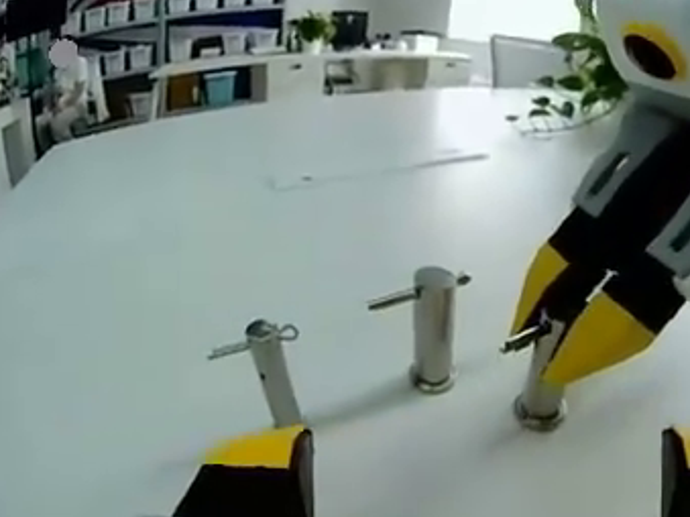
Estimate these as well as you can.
[request] Tell me the distance from the viewpoint to the surface at (672,121).
[reply] 5.2 inches
[request] What distance is the surface at (312,178) from the camera at?
[reply] 20.1 inches
[request] Which one is more in the foreground, the surface at (440,255) or the surface at (153,53)?
[reply] the surface at (440,255)
